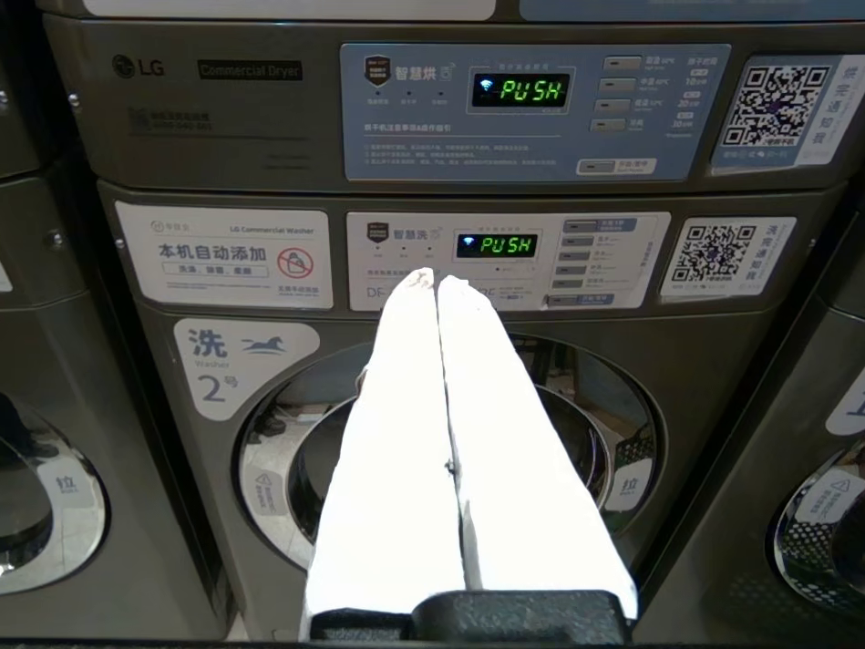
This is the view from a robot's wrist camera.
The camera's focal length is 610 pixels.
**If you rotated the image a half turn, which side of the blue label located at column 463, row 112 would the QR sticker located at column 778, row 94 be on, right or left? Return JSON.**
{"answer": "left"}

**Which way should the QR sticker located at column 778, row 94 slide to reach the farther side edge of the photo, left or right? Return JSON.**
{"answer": "left"}

